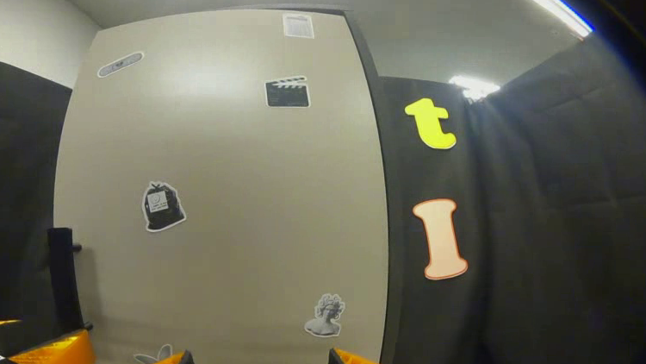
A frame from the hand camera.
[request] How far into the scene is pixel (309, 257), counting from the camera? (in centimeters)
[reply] 22.9 centimeters
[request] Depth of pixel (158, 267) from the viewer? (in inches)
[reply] 7.6 inches
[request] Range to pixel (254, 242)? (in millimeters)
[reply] 220 millimeters
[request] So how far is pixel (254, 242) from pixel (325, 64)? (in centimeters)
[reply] 22.6 centimeters
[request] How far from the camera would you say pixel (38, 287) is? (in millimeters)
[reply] 315 millimeters
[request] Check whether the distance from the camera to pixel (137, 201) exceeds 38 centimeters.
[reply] No
